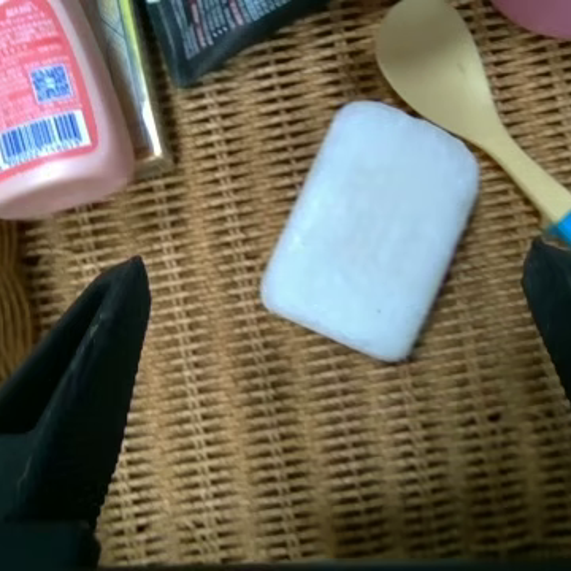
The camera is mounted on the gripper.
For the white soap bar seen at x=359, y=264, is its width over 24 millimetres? yep
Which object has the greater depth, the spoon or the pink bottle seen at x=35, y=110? the spoon
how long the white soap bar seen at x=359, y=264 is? approximately 84 millimetres
